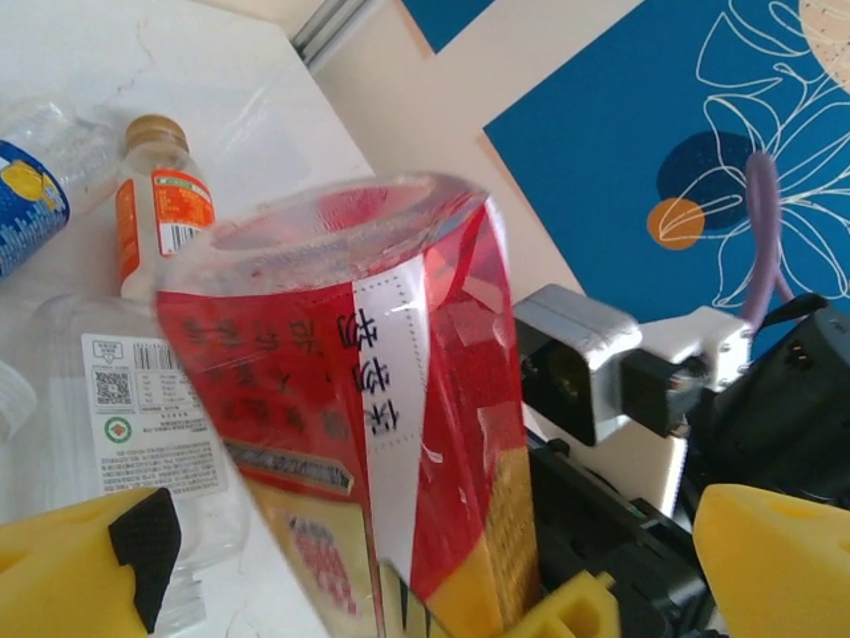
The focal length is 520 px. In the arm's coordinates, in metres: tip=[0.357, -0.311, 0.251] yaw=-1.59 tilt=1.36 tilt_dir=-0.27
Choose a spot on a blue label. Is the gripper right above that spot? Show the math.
Blue label: pixel (33, 202)
Going straight down, the gripper lands at: (331, 556)
Offset right in the picture ≈ -0.098 m
Offset up in the picture ≈ 0.172 m
Picture right, in the arm's axes = (cos(yaw), sin(yaw)) = (cos(-1.59), sin(-1.59)) = (-0.019, -1.000)
Picture up, in the arm's axes = (-sin(yaw), cos(yaw)) = (1.000, -0.019)
Move = offset right * picture right + offset up * picture up = -0.098 * (-0.019, -1.000) + 0.172 * (1.000, -0.019) = (0.174, 0.095) m
Goal = tip + move = (0.357, -0.311) + (0.174, 0.095) = (0.531, -0.216) m
Distance to move = sqrt(0.174^2 + 0.095^2) = 0.198 m
Lined up (within 0.02 m)? 0.198 >= 0.02, so no
